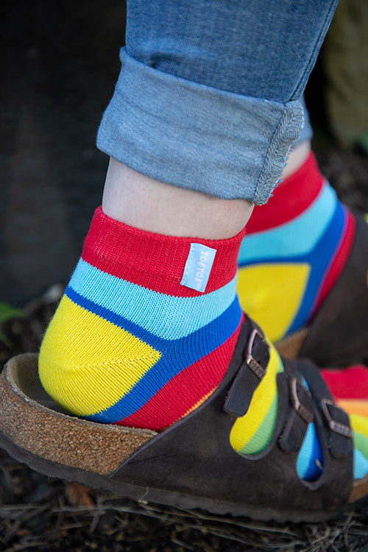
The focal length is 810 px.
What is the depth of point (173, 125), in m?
0.397
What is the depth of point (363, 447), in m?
0.533
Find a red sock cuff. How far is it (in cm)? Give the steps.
Position in the image: (154, 255)
Endpoints: (85, 243), (236, 269)
Span in the image = √((236 − 85)² + (269 − 243)²) = 153 px
Physical span ≈ 8.3 cm
Depth = focal length × physical span ÷ span in the image = 810 × 8.3 ÷ 153 = 43.9 cm
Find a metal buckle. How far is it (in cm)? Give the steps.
Position in the image: (250, 356)
Endpoints: (255, 327), (260, 379)
Span in the image = √((260 − 255)² + (379 − 327)²) = 52 px
Physical span ≈ 3.1 cm
Depth = focal length × physical span ÷ span in the image = 810 × 3.1 ÷ 52 = 48.3 cm
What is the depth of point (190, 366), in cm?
46.6
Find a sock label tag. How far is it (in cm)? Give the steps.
Position in the image: (198, 267)
Endpoints: (192, 288), (204, 245)
Span in the image = √((204 − 192)² + (288 − 245)²) = 45 px
Physical span ≈ 2.4 cm
Depth = focal length × physical span ÷ span in the image = 810 × 2.4 ÷ 45 = 43.2 cm
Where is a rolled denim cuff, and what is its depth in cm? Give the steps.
Position in the image: (197, 133)
Endpoints: (106, 110), (285, 157)
Span in the image = √((285 − 106)² + (157 − 110)²) = 185 px
Physical span ≈ 9.2 cm
Depth = focal length × physical span ÷ span in the image = 810 × 9.2 ÷ 185 = 40.3 cm
